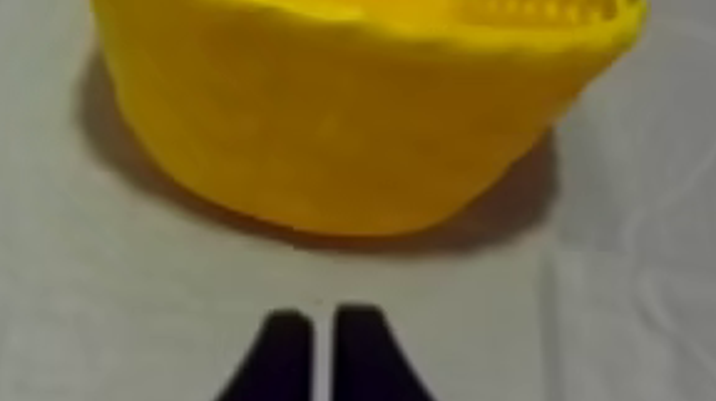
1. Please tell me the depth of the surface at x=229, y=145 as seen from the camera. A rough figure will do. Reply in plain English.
Depth: 293 mm.
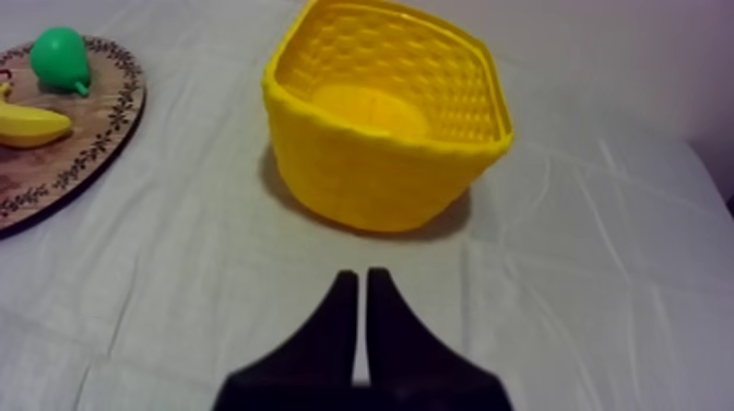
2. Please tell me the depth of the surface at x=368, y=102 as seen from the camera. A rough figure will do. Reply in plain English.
Depth: 433 mm.
